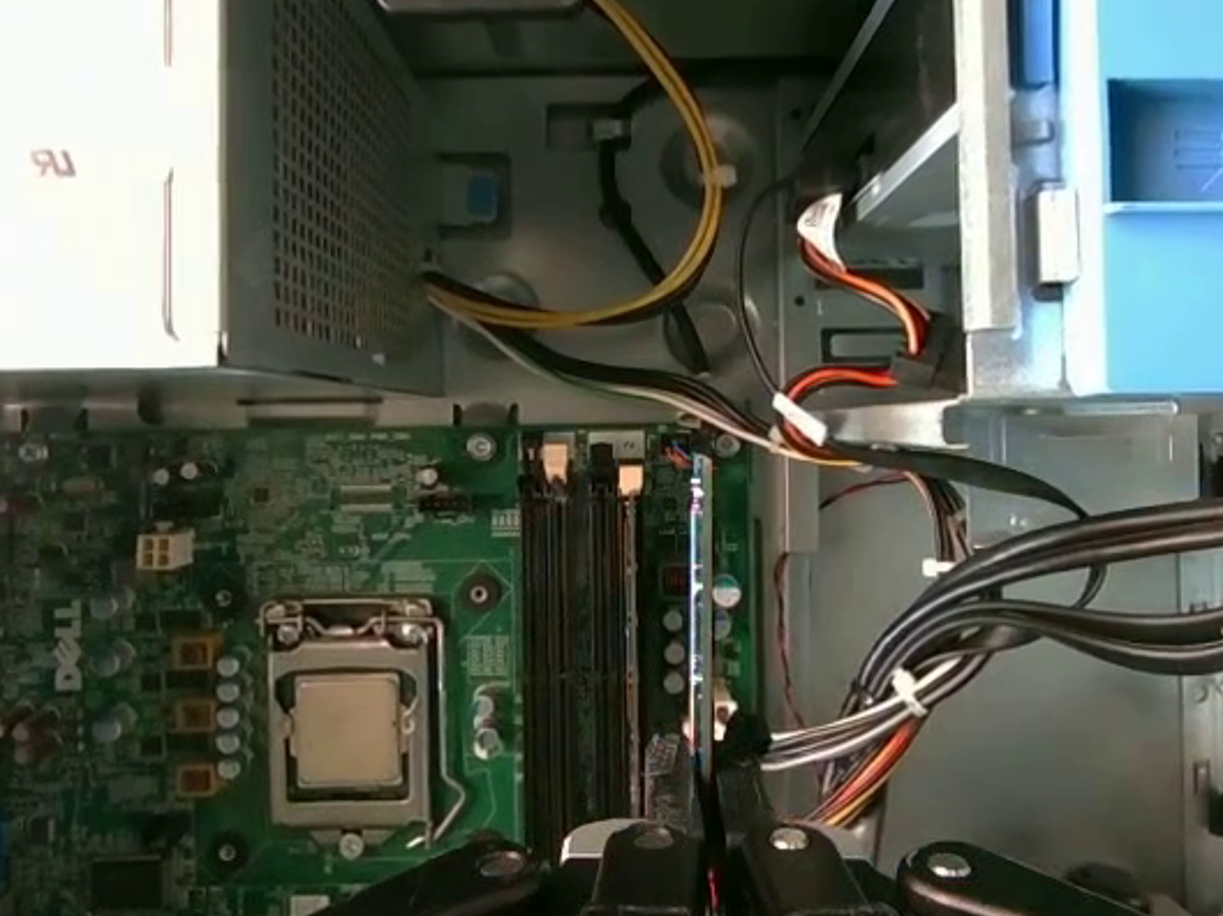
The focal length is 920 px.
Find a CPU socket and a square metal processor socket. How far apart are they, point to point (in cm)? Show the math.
CPU socket: at (354, 665), depth: about 26.3 cm
Square metal processor socket: at (350, 715), depth: about 26.2 cm
Difference across the image: about 1.5 cm
Depth difference = 26.3 - 26.2 = 0.1 cm
Distance = sqrt(difference across the image^2 + depth difference^2) = sqrt(1.5^2 + 0.1^2) = 1.5 cm
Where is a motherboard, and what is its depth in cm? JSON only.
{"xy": [236, 671], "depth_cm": 26.6}
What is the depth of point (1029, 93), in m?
0.129
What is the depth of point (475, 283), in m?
0.282
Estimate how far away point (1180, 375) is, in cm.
12.0
